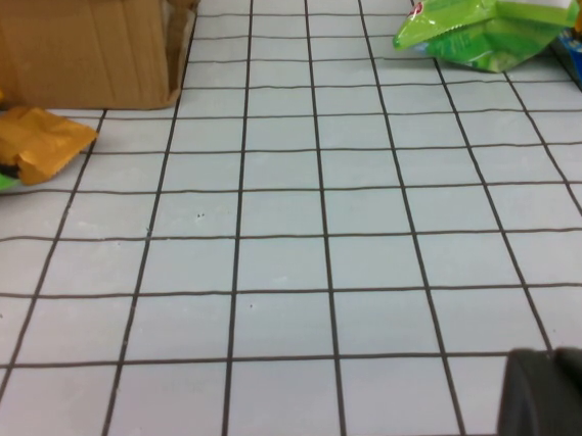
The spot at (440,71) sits 49 centimeters from the camera.
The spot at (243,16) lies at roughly 55 centimeters from the camera.
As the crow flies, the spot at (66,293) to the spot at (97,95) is 16 centimeters.
